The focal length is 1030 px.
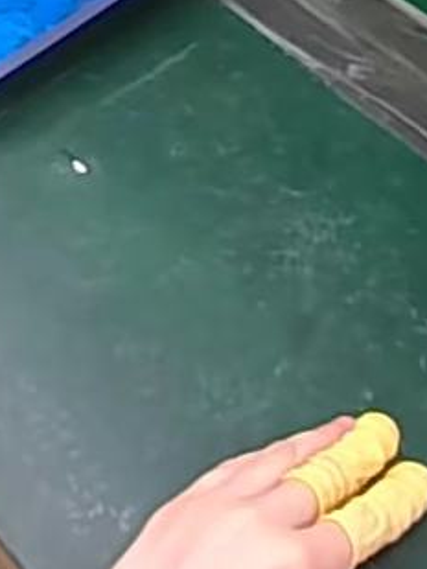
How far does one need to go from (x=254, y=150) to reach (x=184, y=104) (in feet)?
0.143

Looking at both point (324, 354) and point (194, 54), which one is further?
point (194, 54)

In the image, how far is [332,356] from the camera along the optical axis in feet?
1.399

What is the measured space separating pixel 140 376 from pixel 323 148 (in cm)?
15.1

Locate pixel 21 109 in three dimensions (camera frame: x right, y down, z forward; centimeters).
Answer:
(-9.2, -8.4, 48.6)

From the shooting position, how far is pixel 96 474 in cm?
38.8

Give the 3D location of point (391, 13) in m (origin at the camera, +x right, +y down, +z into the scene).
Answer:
(0.097, -0.147, 0.555)

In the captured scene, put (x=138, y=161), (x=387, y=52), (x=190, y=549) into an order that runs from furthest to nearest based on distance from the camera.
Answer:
(x=387, y=52), (x=138, y=161), (x=190, y=549)

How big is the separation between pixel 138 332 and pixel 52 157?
101 millimetres

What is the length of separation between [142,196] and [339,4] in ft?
0.580

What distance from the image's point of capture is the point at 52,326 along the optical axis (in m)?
0.422

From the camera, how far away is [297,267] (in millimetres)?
449

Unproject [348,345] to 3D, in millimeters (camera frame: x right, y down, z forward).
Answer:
(55, 24, 430)

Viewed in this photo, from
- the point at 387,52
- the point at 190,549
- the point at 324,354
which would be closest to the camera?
the point at 190,549

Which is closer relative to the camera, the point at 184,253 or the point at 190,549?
the point at 190,549

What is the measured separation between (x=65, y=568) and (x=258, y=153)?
8.23 inches

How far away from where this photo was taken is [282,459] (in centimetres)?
37.2

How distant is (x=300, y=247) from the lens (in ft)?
1.495

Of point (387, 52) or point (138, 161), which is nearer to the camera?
point (138, 161)

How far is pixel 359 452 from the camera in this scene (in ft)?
1.245

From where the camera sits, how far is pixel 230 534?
0.339 meters

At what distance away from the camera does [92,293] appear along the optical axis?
16.98 inches

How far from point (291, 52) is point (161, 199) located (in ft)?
0.403
